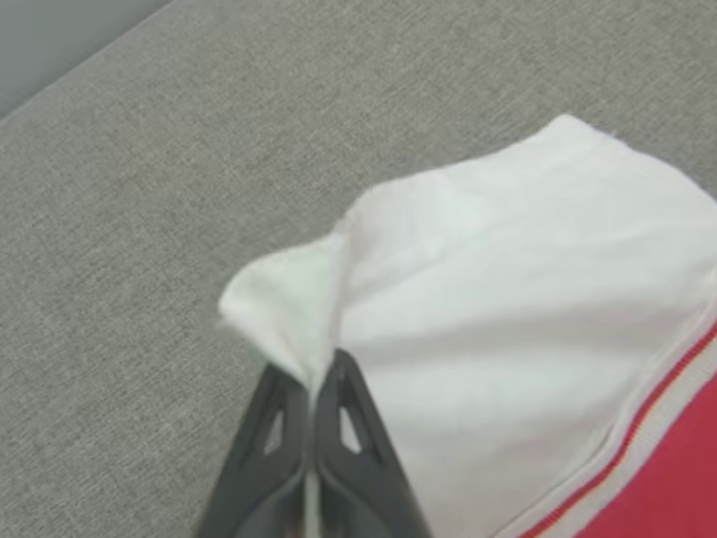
Q1. How much is the distance from pixel (68, 362) to pixel (595, 481), in millimetres? Reply in plain English.
A1. In the real scene, pixel (68, 362) and pixel (595, 481) are separated by 156mm, point to point.

Q2. Looking at this photo, what's the depth of pixel (659, 418), in millimetres? Reply in plain English.
A2. From the lens, pixel (659, 418) is about 165mm away.

Q3. Does pixel (68, 362) appear deeper in the image than pixel (31, 155)? Return a boolean.
A3. False

